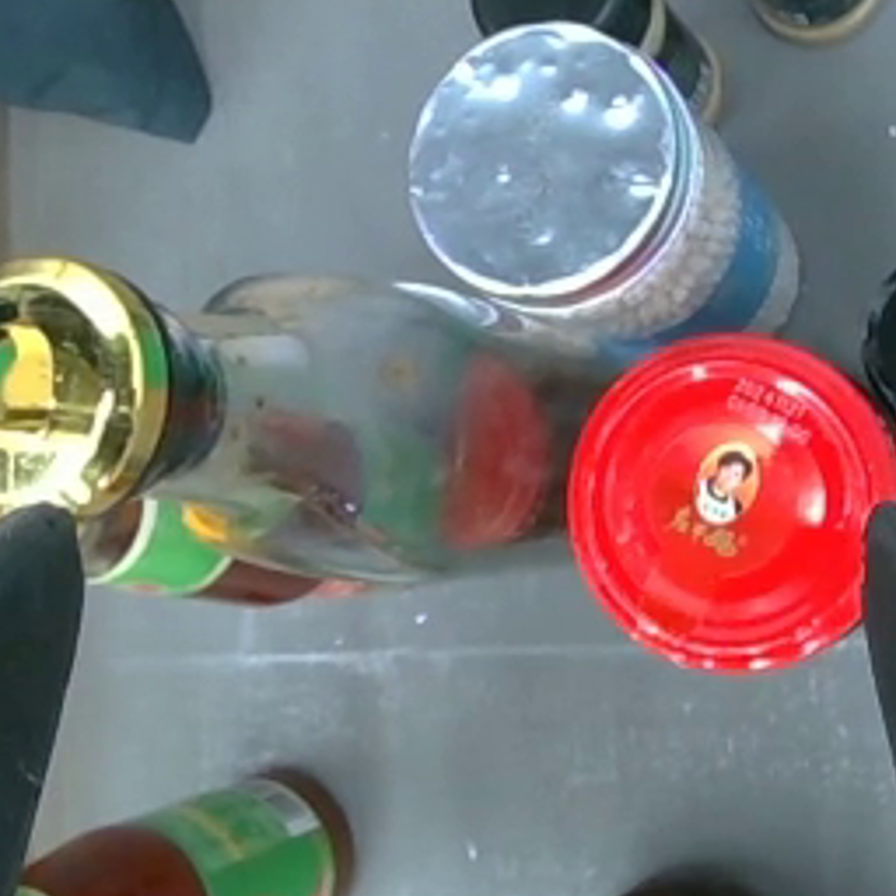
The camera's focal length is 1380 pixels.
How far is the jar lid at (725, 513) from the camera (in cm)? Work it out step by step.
Real span ≈ 6.5 cm
Edges: (674, 661), (785, 344)
Apparent span = √((785 - 674)² + (661 - 344)²) = 336 px
Depth = focal length × real span / apparent span = 1380 × 6.5 / 336 = 26.7 cm
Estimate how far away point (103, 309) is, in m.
0.173
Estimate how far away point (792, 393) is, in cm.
26.3
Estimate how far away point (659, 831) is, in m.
0.398
